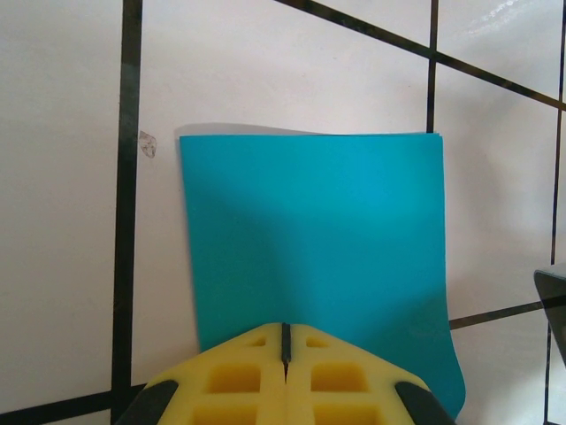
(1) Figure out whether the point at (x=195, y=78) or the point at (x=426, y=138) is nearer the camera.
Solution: The point at (x=195, y=78).
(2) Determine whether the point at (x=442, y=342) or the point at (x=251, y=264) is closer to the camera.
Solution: The point at (x=251, y=264).
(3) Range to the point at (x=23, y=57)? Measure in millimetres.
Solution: Roughly 66 mm.
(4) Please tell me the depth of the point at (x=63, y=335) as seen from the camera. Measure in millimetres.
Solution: Roughly 71 mm.
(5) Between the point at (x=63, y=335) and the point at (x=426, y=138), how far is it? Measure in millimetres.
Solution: Roughly 121 mm.
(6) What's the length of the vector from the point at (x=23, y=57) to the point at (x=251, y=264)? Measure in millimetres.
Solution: Roughly 65 mm.
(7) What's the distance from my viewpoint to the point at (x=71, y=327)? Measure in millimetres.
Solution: Roughly 71 mm.
